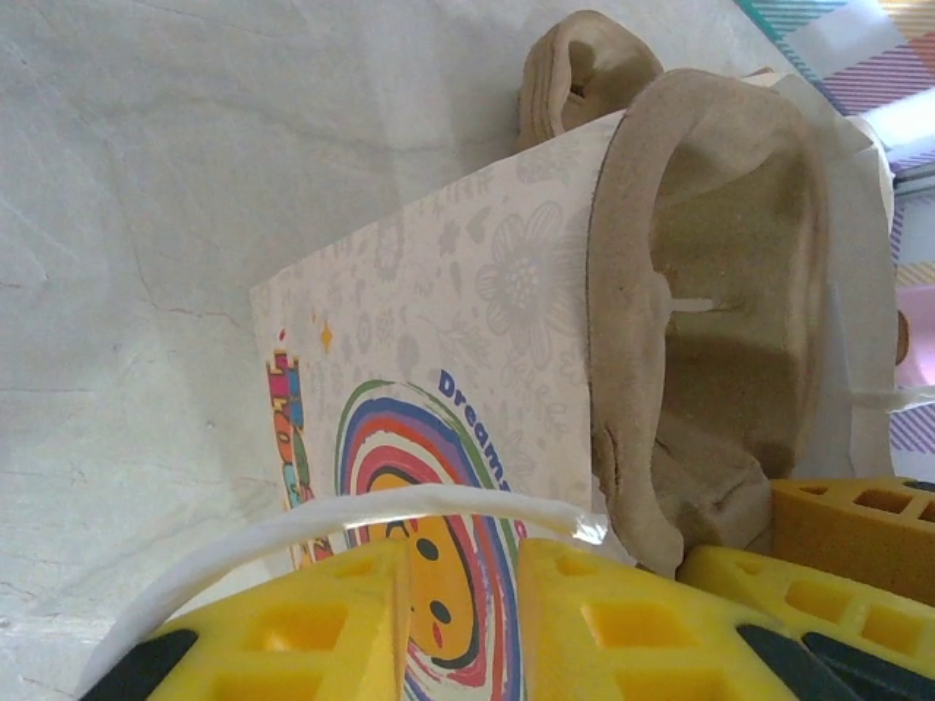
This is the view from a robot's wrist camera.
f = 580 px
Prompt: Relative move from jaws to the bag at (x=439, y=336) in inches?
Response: Left: 0.2 inches / up: 0.7 inches / forward: 2.1 inches.

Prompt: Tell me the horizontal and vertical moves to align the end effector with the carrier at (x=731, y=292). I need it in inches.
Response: Right: 3.1 inches / up: 0.6 inches.

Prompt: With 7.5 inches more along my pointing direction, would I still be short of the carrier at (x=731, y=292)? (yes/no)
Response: No.

